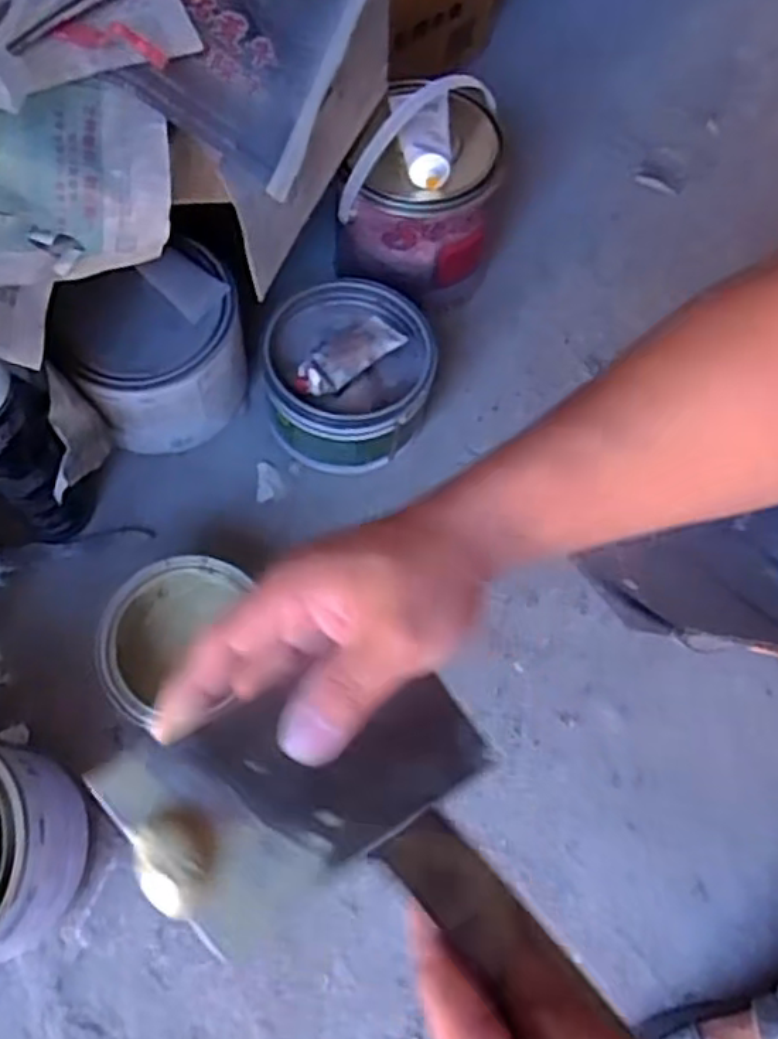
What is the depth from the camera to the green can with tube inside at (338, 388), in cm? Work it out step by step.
Edge pixels: (348, 278), (348, 474)
Actual span across the view ≈ 18.1 cm
Span in the image = 474 - 278 = 196 px
Focal length ≈ 870 px
Distance from the camera = focal length * actual span / span in the image = 870 * 18.1 / 196 = 80.3 cm
